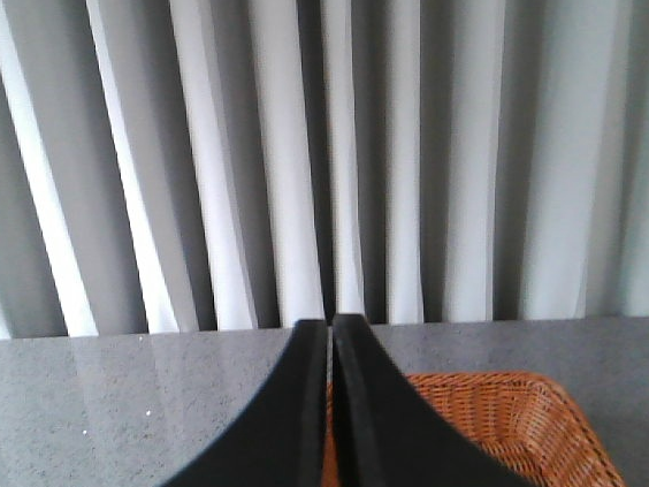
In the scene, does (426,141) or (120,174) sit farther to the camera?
(120,174)

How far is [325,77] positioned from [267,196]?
0.173 metres

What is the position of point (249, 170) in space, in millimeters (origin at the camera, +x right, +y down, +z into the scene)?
(-98, -94, 731)

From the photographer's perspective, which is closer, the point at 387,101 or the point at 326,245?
the point at 387,101

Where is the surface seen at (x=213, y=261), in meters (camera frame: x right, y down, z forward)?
(-0.147, 0.024, 0.756)

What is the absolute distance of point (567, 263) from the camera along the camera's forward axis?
0.731 metres

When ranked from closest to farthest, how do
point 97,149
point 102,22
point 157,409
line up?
1. point 102,22
2. point 157,409
3. point 97,149

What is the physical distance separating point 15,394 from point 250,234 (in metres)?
0.335

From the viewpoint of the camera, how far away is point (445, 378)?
0.563 meters

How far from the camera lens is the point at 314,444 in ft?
0.245

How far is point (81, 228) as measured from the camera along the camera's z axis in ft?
2.410

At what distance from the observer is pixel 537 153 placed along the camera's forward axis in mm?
690

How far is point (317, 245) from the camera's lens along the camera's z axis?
29.85 inches

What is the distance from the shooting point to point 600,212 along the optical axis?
70.8 cm

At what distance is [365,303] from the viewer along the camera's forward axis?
0.787 m

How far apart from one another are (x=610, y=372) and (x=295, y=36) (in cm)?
53.4

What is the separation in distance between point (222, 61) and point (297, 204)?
19.5 centimetres

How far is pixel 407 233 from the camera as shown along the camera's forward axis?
28.67 inches

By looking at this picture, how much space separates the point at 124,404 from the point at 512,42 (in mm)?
615

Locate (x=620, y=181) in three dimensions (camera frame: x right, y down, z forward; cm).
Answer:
(38.3, -8.0, 72.0)

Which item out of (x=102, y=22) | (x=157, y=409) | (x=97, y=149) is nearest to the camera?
(x=102, y=22)

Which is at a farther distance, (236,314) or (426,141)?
(236,314)

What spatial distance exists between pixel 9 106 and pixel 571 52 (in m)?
0.650
